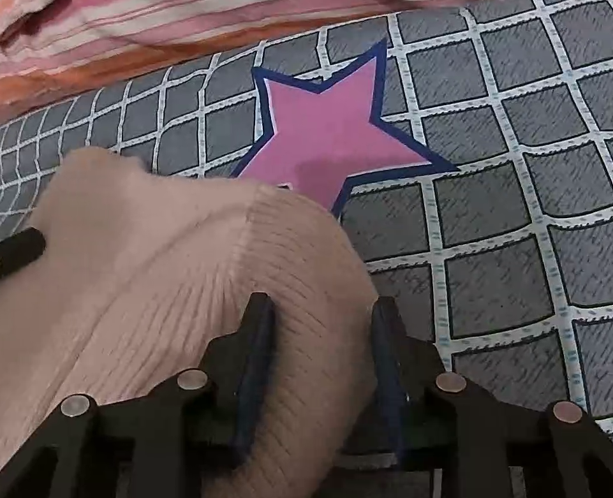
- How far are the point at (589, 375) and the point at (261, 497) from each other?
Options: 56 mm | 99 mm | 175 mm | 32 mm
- 99 mm
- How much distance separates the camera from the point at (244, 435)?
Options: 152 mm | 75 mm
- 75 mm
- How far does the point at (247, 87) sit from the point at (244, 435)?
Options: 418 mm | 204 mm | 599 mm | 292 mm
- 204 mm
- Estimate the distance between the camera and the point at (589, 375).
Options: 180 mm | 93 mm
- 93 mm
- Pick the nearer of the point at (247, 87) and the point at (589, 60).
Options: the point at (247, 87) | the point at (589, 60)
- the point at (589, 60)
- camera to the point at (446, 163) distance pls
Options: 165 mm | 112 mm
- 165 mm
